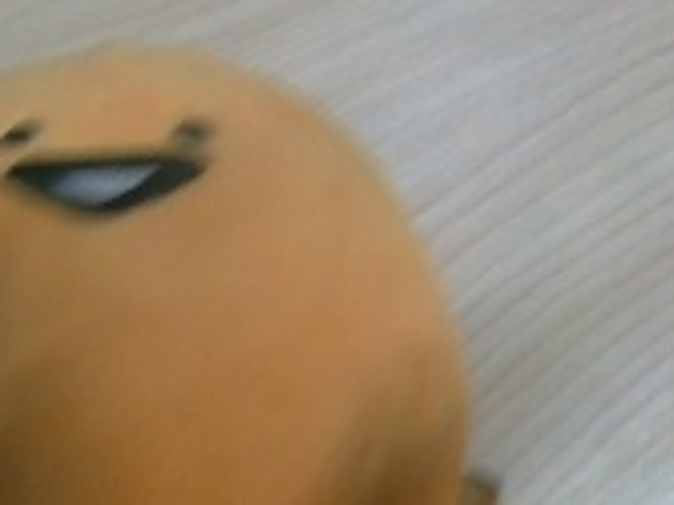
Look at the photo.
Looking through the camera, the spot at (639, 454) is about 21 cm away.
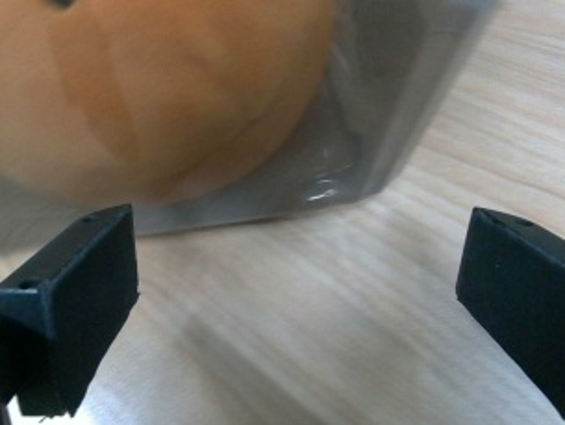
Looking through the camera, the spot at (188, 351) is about 12 cm away.
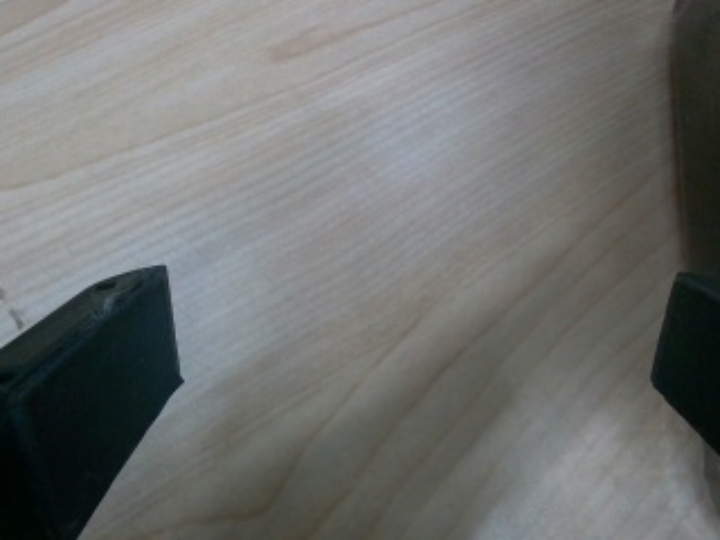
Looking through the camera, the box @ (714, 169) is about 15 cm away.
